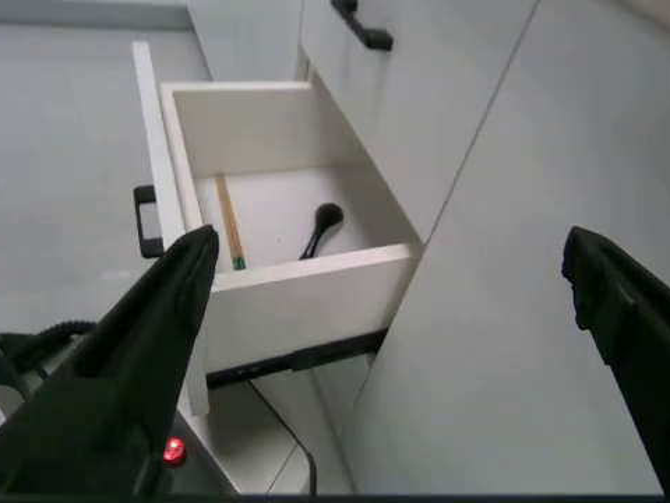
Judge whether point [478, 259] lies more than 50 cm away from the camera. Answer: no
